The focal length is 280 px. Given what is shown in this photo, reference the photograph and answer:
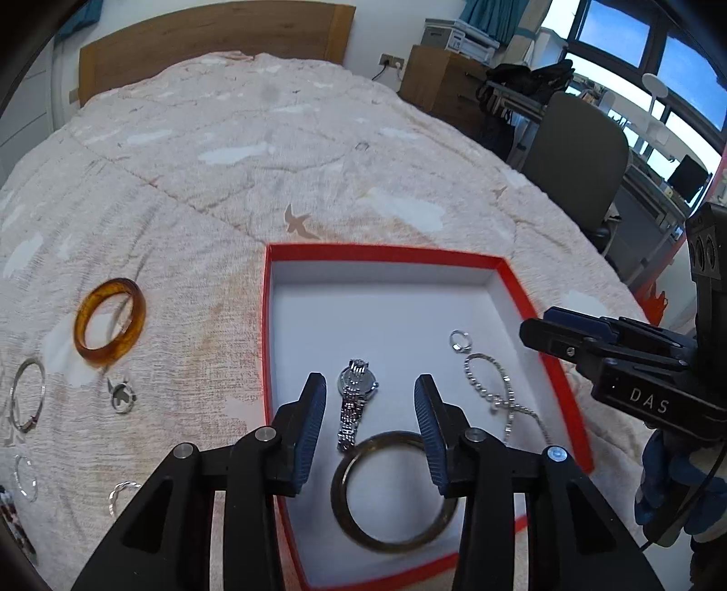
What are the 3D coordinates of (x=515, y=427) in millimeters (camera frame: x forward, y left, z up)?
(179, -111, -89)

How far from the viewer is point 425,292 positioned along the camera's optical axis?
0.233m

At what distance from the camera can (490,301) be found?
0.249 metres

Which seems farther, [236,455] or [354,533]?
[354,533]

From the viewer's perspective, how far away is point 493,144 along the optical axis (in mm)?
1327

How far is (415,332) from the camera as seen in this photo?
20.8 centimetres

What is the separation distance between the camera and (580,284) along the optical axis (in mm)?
309

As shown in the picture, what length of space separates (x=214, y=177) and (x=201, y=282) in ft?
0.611

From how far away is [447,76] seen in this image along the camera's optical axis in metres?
1.107

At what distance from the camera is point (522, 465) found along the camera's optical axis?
6.6cm

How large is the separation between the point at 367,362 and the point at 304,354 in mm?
42

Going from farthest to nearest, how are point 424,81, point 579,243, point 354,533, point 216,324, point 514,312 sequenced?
point 424,81
point 579,243
point 514,312
point 216,324
point 354,533

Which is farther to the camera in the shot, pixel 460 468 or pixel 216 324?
pixel 216 324

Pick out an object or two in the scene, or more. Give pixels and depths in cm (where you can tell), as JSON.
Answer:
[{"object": "office chair", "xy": [577, 154], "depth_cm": 68.1}, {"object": "amber bangle", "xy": [110, 324]}, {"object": "silver ring", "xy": [459, 341]}, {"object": "red-rimmed white box", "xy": [268, 318]}, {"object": "silver chain necklace", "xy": [492, 395]}, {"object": "silver watch", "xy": [356, 400], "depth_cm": 16.2}]

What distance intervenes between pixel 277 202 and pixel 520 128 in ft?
5.975

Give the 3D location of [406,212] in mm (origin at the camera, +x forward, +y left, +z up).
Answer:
(300, -42, 110)

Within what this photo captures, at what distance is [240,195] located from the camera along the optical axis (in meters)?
0.263

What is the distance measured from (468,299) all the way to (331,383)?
0.479ft
